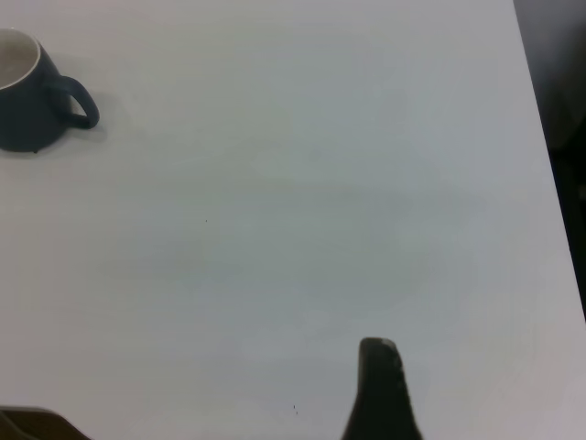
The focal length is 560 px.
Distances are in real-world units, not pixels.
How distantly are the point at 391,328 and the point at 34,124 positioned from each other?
0.374m

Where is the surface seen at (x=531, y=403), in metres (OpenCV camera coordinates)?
(0.199, 0.146, 0.459)

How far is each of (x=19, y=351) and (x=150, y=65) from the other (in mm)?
322

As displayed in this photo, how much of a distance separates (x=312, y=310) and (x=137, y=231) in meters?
0.178

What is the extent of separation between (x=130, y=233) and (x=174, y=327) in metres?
0.102

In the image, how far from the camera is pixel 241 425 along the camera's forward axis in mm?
447

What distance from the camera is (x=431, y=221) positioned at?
1.750ft

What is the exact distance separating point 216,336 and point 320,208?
0.157 meters

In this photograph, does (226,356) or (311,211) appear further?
(311,211)

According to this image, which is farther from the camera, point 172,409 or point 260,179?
point 260,179

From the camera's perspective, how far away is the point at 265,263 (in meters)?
0.510

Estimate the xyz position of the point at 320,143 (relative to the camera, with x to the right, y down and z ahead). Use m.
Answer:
(0.033, -0.083, 0.571)

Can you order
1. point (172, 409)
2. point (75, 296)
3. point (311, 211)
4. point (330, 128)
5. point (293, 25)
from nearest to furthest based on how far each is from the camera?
point (172, 409)
point (75, 296)
point (311, 211)
point (330, 128)
point (293, 25)

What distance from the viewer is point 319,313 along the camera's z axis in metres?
0.490

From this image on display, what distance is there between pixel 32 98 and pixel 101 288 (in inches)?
6.96

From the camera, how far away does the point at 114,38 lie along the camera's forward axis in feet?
2.061

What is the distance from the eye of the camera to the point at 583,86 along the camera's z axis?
2.873ft

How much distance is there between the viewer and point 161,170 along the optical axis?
21.70 inches

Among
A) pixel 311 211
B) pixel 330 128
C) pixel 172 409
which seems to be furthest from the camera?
pixel 330 128

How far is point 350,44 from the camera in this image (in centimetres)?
63.3

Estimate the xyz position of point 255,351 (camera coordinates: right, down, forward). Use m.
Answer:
(-0.027, 0.108, 0.473)

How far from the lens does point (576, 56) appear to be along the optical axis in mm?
846

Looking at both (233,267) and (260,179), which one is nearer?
(233,267)
